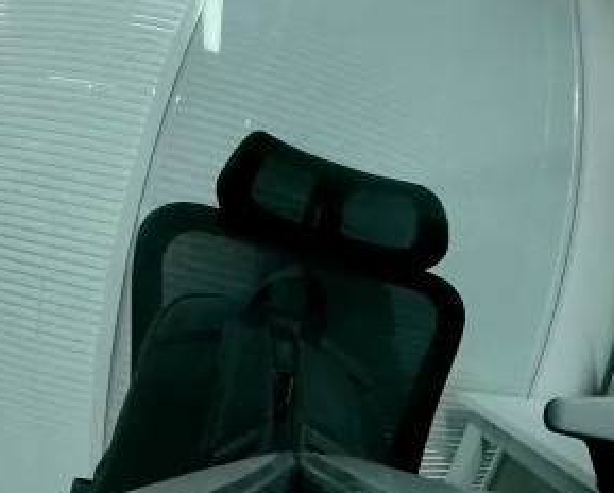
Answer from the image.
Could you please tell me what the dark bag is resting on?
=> On the mesh office chair
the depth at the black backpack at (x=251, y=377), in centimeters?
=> 29.0
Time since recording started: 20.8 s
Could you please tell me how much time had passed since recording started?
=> 20.8 seconds had passed since recording started.
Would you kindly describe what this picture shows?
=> A dark backpack sits on a black mesh office chair with a headrest, in front of glass panels and horizontal blinds, with part of a white table or frame and an armrest at the right.
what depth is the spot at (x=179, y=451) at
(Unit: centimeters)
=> 22.1
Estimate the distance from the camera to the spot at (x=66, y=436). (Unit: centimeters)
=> 52.8
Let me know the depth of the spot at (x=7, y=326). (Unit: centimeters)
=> 50.7
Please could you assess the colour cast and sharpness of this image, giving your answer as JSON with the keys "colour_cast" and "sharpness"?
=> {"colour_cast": "green-teal", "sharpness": "slightly soft"}
